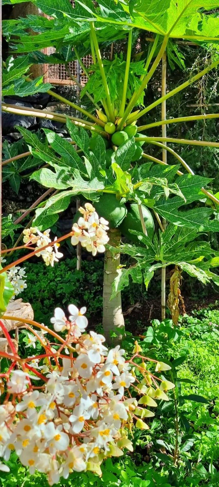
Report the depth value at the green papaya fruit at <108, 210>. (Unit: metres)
2.11 meters.

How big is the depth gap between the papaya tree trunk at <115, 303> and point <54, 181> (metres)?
0.51 meters.

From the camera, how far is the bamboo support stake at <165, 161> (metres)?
2.66 meters.

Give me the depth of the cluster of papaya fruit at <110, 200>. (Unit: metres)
2.12 meters.

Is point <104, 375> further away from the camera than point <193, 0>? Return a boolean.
False

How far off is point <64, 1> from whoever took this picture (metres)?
2.05 meters.

